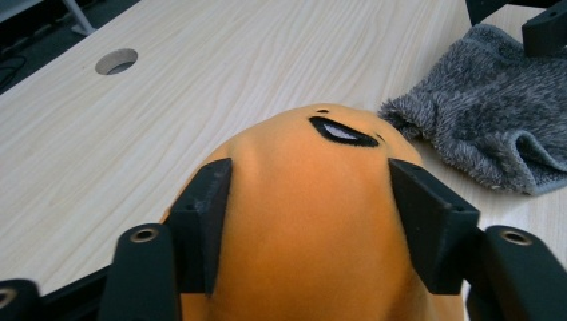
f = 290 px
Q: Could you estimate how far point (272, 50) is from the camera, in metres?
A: Approximately 0.317 metres.
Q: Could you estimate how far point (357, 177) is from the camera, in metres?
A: Approximately 0.093 metres.
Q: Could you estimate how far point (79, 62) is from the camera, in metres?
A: Approximately 0.345 metres.
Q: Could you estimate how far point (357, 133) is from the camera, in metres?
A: Approximately 0.116 metres.
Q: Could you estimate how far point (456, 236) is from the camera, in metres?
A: Approximately 0.070 metres.
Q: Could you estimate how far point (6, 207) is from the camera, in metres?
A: Approximately 0.231 metres.
